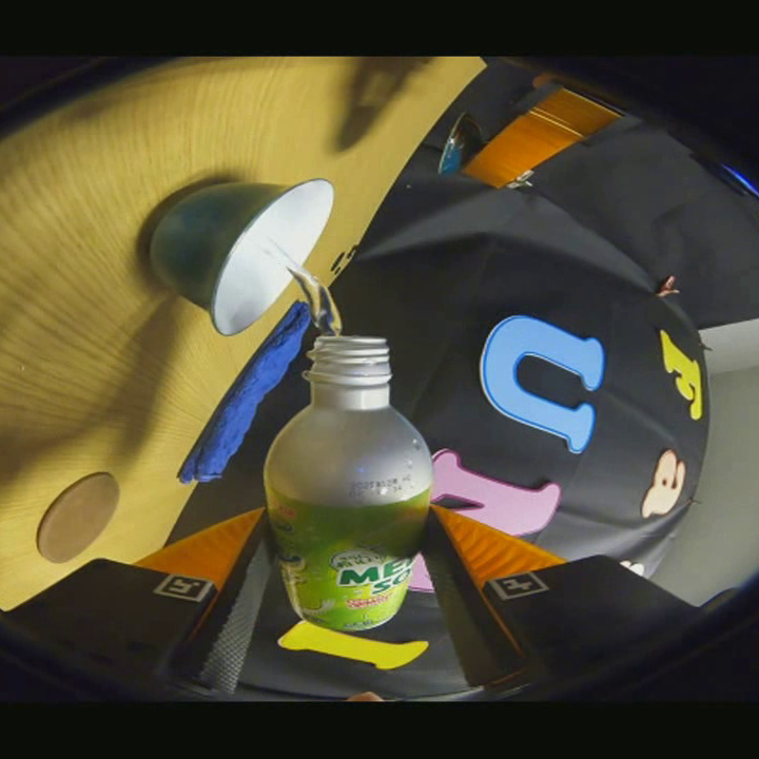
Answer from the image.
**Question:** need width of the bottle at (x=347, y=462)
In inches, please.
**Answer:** 2.3 inches

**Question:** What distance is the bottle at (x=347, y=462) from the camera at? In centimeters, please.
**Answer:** 10.7 centimeters

